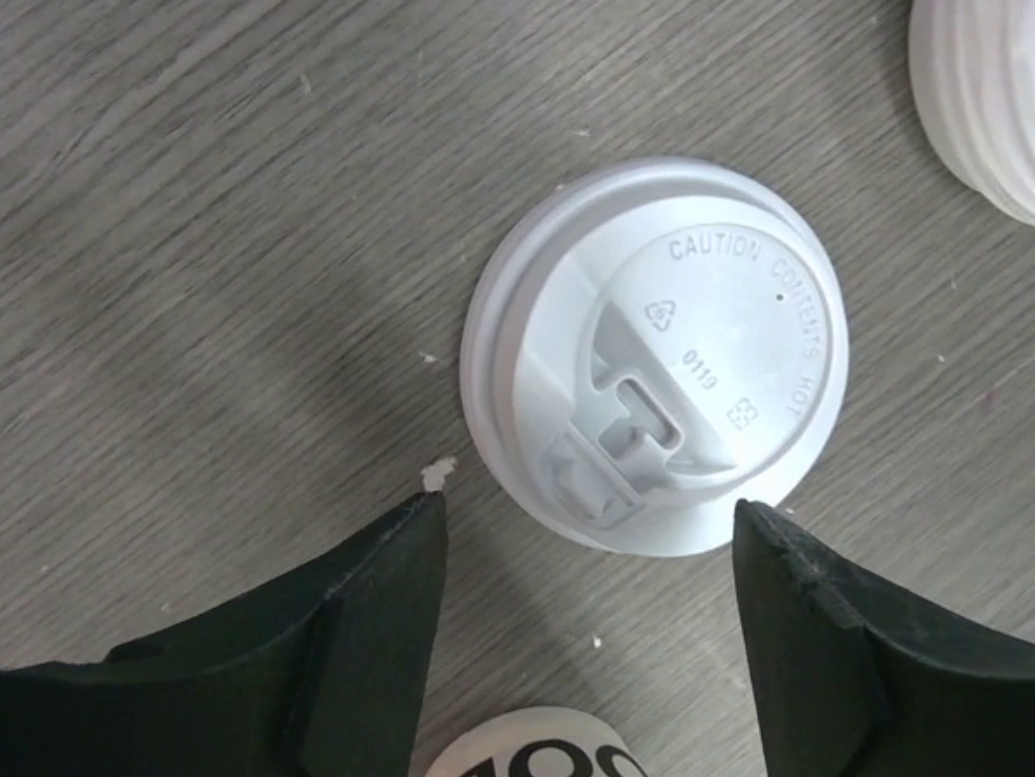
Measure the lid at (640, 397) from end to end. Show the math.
Real span ≈ 8.5 cm
Edge pixels: (589, 543), (722, 168)
Span in pixels = √((722 − 589)² + (543 − 168)²) = 398 px
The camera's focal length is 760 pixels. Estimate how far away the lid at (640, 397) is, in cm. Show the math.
Distance = focal length × real span / span in pixels = 760 × 8.5 / 398 = 16.2 cm
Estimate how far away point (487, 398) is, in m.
0.158
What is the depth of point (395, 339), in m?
0.156
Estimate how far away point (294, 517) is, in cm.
16.2
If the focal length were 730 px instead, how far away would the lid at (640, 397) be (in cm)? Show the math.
Distance = focal length × real span / span in pixels = 730 × 8.5 / 398 = 15.6 cm
